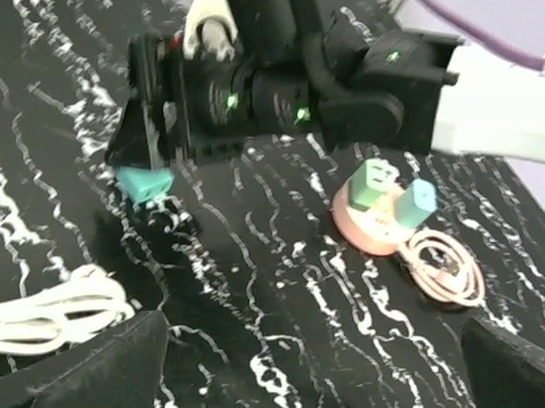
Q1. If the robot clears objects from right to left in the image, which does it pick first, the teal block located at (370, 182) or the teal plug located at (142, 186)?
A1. The teal block

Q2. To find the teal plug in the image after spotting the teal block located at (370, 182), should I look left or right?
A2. Left

